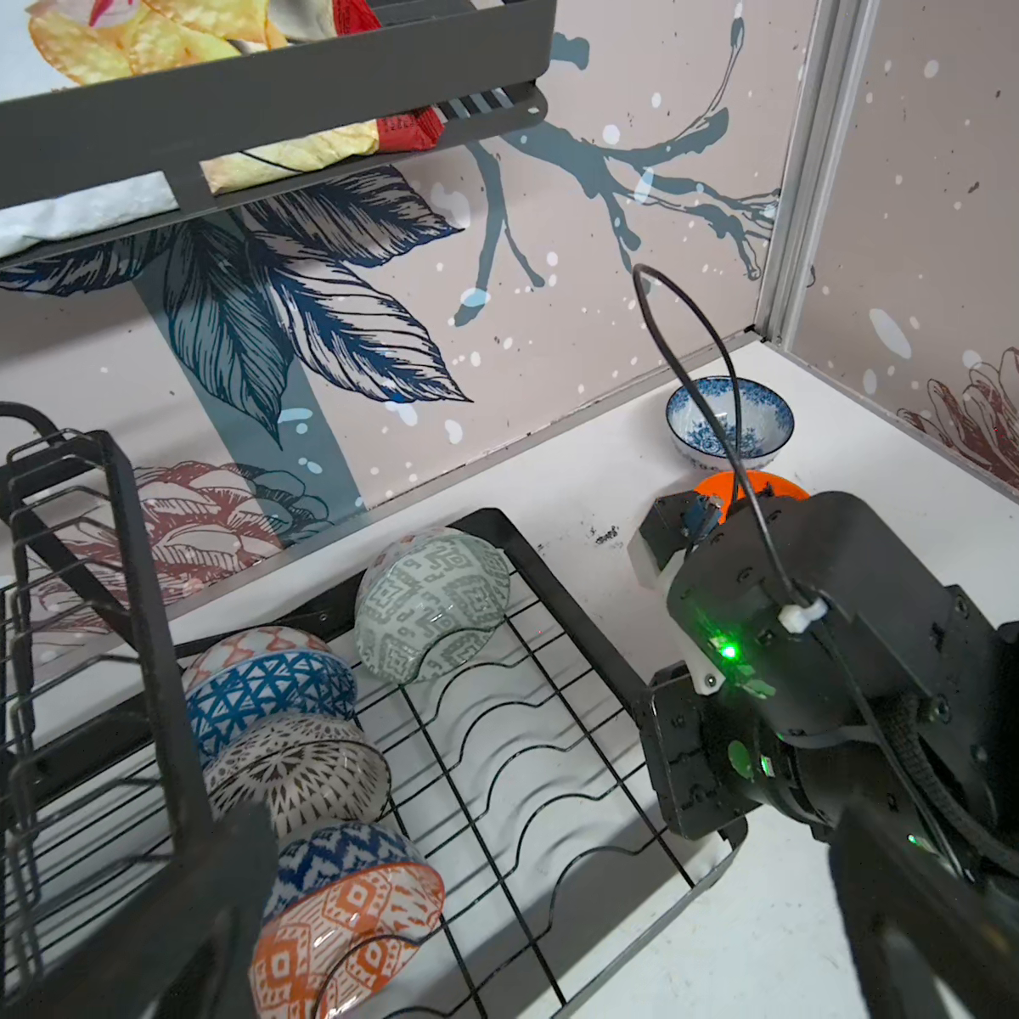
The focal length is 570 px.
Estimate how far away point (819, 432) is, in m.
0.611
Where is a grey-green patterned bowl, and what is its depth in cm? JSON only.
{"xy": [433, 596], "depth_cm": 40.9}
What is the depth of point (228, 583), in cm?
55.7
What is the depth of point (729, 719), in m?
0.255
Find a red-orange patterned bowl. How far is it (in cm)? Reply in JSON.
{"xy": [388, 900], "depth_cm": 27.4}
